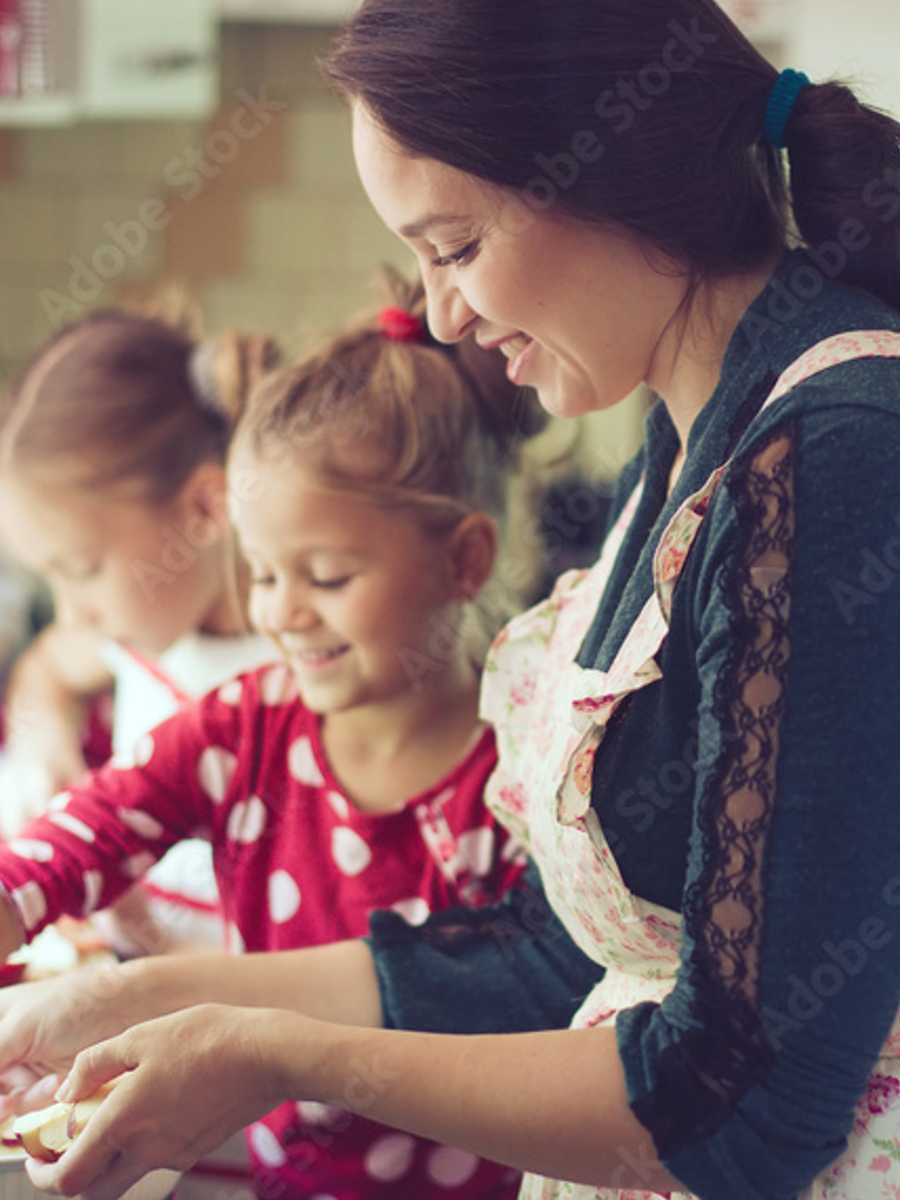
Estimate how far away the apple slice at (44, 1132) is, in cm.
92.1
